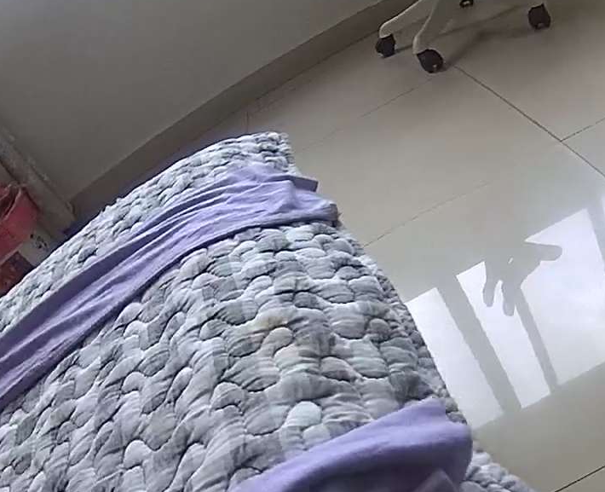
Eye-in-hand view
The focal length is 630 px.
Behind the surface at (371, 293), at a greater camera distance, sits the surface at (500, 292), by 508 millimeters.
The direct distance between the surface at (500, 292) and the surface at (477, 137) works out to 466 millimeters.
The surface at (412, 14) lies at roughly 1759 millimeters from the camera.
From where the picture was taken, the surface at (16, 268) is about 2045 millimeters away.
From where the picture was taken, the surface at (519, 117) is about 1150 millimeters away.
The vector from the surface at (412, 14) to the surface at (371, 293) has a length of 1651 millimeters.
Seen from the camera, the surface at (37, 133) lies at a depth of 2189 millimeters.
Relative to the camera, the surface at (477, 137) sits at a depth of 1177 millimeters.
